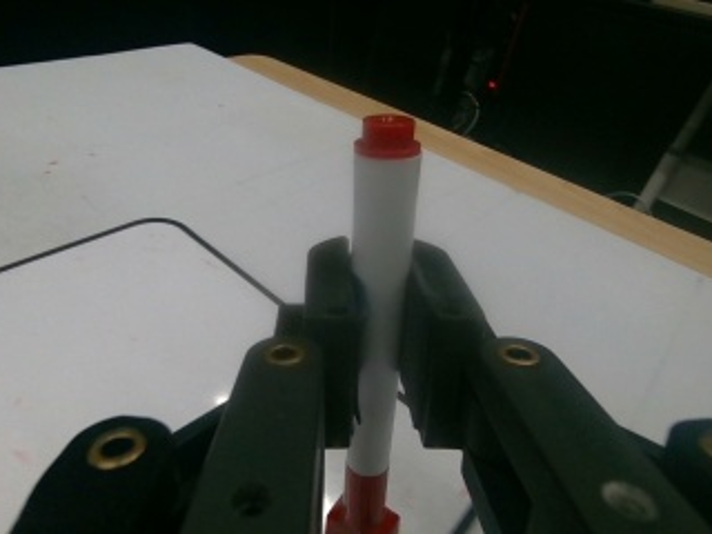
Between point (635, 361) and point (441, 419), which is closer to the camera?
point (441, 419)

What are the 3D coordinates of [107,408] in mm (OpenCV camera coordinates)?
(-85, 48, 161)

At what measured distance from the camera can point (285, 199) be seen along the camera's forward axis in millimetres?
294

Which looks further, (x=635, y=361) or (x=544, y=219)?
(x=544, y=219)

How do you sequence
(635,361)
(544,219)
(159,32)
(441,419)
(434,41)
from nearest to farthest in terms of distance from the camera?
1. (441,419)
2. (635,361)
3. (544,219)
4. (159,32)
5. (434,41)

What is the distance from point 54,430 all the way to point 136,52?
1.465ft

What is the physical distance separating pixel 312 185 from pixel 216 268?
0.105 meters

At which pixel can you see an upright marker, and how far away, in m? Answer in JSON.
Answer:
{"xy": [383, 299], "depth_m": 0.091}

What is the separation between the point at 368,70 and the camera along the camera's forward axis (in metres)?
1.444

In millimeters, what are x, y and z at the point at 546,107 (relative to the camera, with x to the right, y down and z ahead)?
(645, -541, 1670)

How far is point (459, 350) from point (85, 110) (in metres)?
0.378

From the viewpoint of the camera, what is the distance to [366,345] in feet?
0.310

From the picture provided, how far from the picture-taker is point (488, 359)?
0.070 m

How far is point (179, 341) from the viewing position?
19.0 cm

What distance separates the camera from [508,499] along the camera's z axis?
2.60 inches

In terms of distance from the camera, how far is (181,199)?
27.6 cm

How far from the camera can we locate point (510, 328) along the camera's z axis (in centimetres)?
23.1

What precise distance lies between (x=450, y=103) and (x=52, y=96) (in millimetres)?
1570
